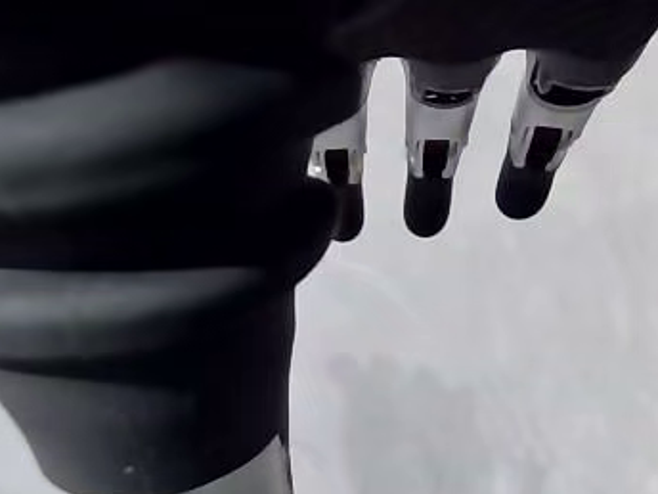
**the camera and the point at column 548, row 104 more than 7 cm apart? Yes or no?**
yes

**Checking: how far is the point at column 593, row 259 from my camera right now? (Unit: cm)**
49.0 cm

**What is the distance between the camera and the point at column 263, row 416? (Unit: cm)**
6.0 cm

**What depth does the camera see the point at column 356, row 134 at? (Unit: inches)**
5.5 in

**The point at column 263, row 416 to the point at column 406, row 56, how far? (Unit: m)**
0.043 m

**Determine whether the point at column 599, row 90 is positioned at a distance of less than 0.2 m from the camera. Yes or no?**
yes

